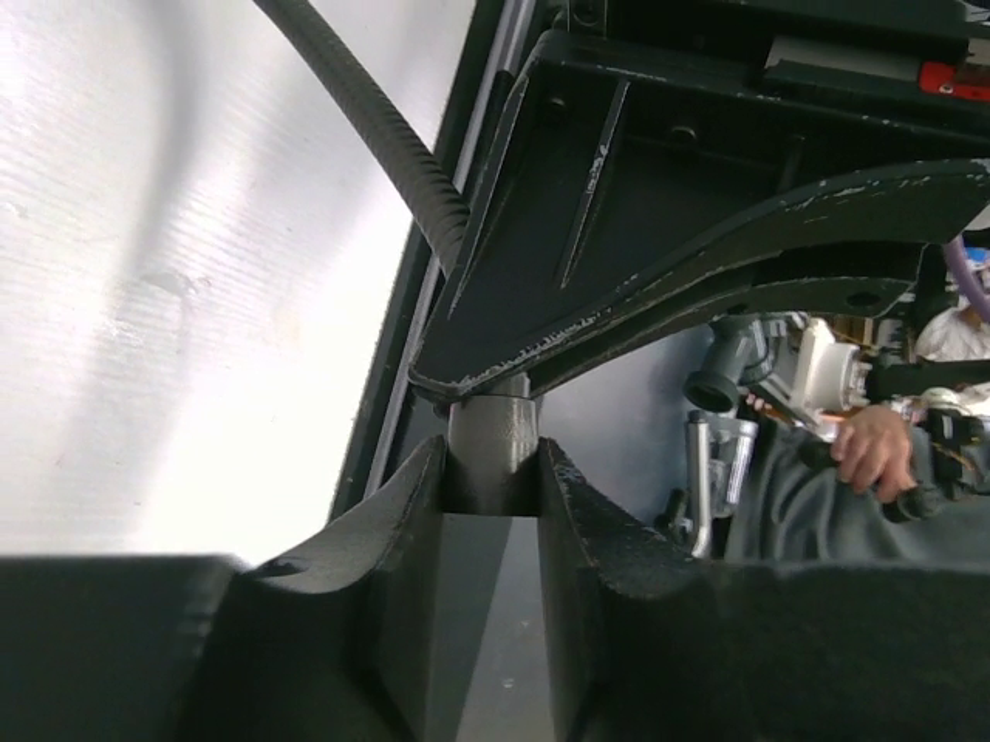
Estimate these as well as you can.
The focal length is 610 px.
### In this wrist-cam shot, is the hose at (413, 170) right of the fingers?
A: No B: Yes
A

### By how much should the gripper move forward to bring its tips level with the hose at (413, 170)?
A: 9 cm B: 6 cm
B

